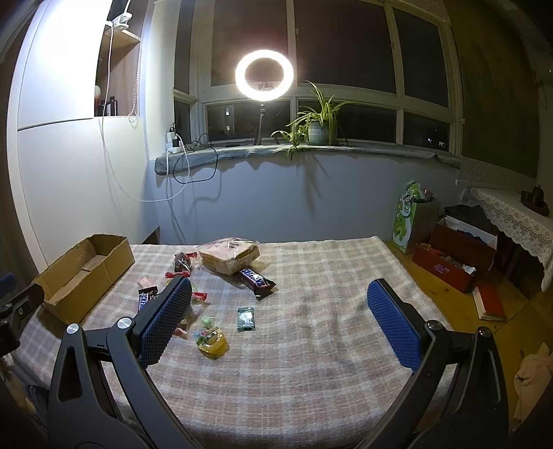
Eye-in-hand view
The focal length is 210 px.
Distance of the small green packet at column 246, row 318 from the lens in centimeters? Round it.
29 centimeters
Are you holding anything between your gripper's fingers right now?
No, they're empty.
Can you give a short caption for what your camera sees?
Snack packets on a checked cloth by a window
For this image, determine the depth of the checked cloth at column 311, row 363. (Unit: centimeters) Round it.
21 centimeters
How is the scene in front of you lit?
A bright ring light glows near the window, while the view outside the glass is dark.
How much extra distance from the camera does the green bag at column 410, row 218 have compared with the point at column 249, row 305 in centimeters? Round it.
47 centimeters
